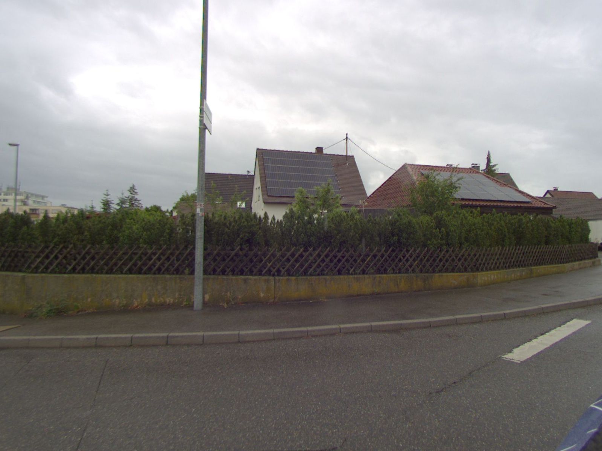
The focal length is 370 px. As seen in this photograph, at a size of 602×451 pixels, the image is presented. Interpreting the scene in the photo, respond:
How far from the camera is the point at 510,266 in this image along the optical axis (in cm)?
979

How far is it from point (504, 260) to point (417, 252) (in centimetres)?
293

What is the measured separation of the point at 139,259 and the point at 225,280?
1788 millimetres

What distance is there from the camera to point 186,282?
24.2 ft

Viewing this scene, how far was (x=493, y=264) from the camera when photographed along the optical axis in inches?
394

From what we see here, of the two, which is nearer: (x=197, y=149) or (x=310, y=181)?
(x=197, y=149)

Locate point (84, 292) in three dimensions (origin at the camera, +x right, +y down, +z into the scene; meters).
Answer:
(-4.27, 1.28, 7.41)

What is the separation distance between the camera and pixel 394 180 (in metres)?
22.1

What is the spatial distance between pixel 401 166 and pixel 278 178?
12297mm

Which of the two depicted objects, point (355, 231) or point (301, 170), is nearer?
point (355, 231)

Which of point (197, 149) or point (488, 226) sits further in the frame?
point (488, 226)

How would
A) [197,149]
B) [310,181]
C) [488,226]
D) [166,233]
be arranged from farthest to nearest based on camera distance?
1. [310,181]
2. [488,226]
3. [166,233]
4. [197,149]

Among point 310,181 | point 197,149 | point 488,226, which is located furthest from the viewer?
point 310,181

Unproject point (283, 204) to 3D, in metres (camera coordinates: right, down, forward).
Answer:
(-1.39, -1.64, 30.07)

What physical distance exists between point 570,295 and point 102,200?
41057 mm

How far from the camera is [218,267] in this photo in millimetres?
7875

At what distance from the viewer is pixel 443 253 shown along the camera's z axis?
342 inches

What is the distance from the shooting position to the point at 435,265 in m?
8.95

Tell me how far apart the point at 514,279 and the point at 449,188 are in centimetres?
464

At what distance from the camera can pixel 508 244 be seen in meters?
10.3

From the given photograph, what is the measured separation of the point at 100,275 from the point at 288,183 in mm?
24305

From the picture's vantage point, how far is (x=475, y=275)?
29.1ft

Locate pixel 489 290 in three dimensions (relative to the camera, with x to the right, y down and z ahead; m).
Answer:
(4.24, 1.41, 8.41)
